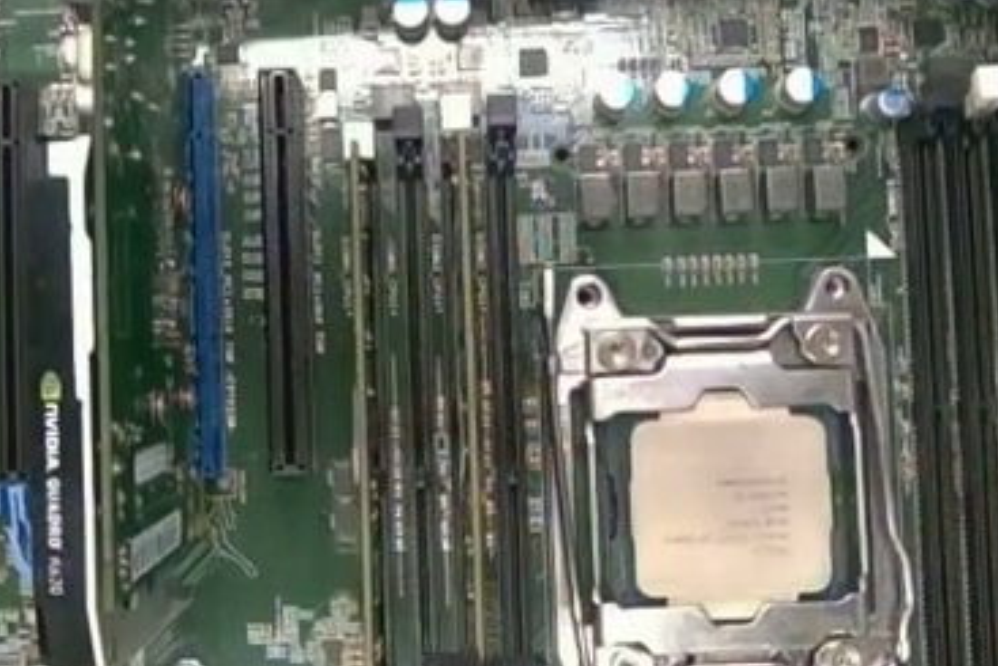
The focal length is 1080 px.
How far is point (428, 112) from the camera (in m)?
0.246
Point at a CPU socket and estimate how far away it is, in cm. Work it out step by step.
Pixel: (727, 534)
Endpoints: (549, 506), (897, 499)
Size in pixels = √((897 − 549)² + (506 − 499)²) = 348 px
True size ≈ 7.7 cm
Depth = focal length × true size ÷ size in pixels = 1080 × 7.7 ÷ 348 = 23.9 cm
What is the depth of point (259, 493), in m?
0.245
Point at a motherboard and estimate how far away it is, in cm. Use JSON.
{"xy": [575, 275], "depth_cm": 24.5}
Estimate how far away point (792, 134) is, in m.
0.245
